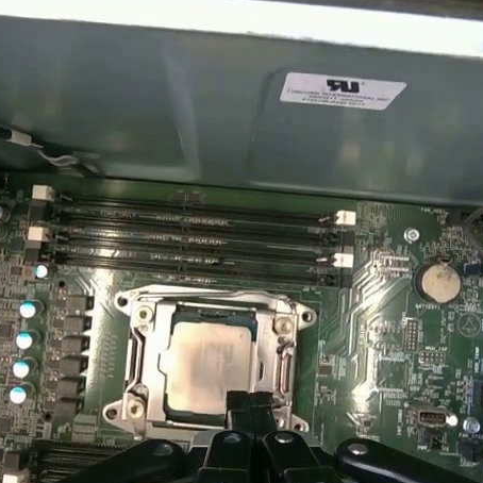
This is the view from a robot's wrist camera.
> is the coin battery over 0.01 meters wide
Yes
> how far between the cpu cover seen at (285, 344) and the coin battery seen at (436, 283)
Around 0.08 meters
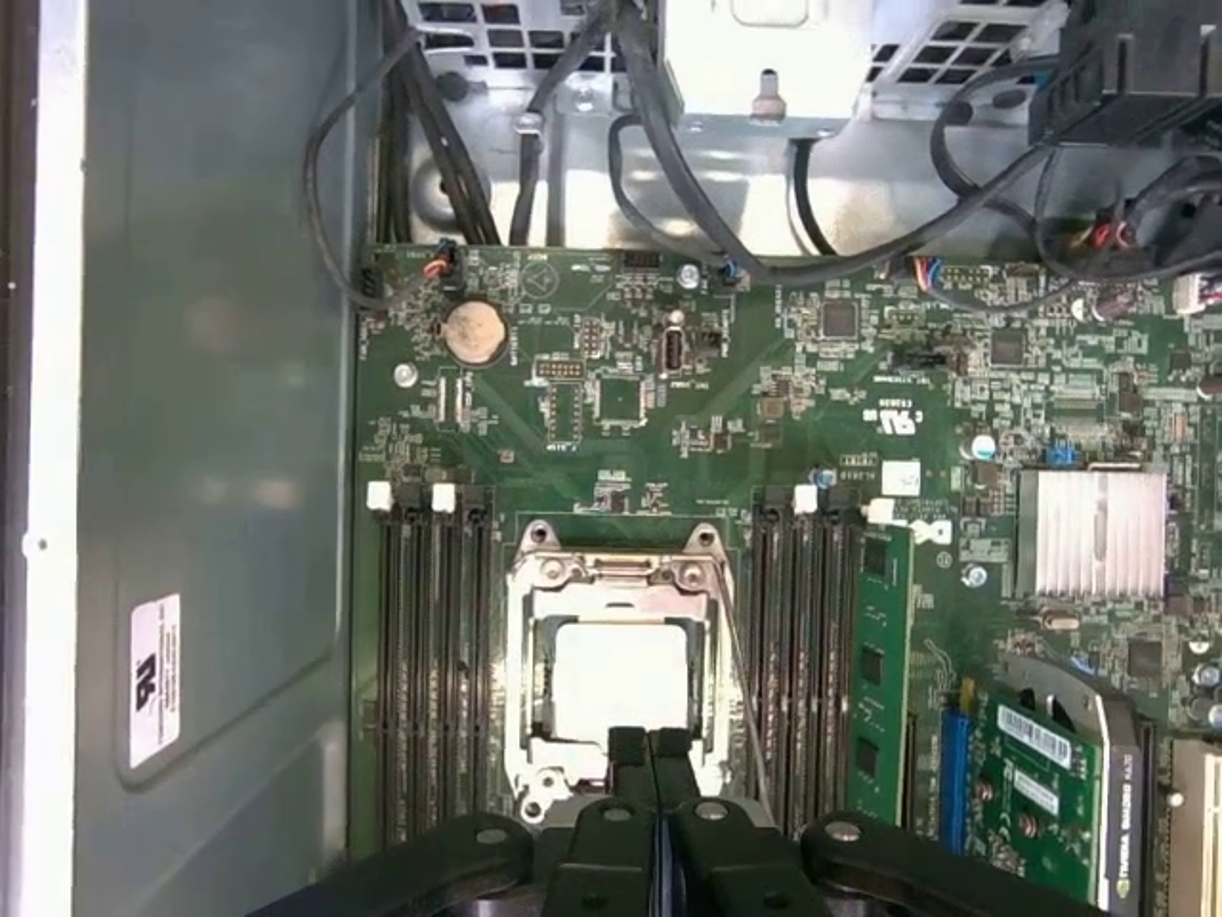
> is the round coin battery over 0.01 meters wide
Yes
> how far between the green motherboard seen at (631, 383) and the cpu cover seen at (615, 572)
Around 0.06 meters
